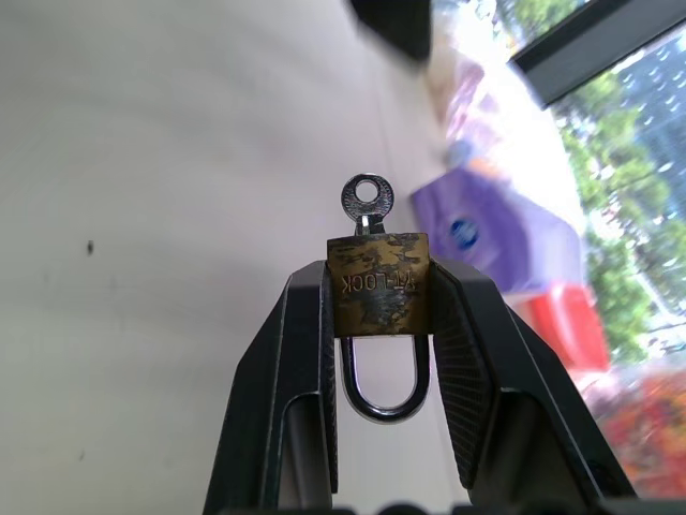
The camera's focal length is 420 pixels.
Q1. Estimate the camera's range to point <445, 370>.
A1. approx. 8.2 cm

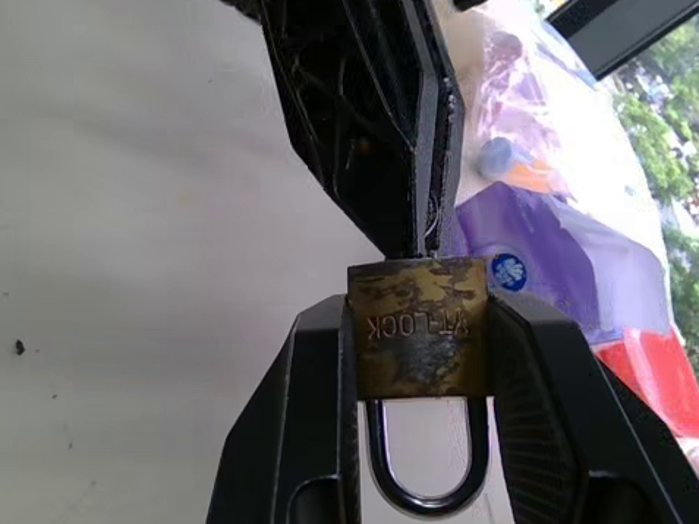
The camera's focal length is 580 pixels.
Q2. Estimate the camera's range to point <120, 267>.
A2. approx. 22.8 cm

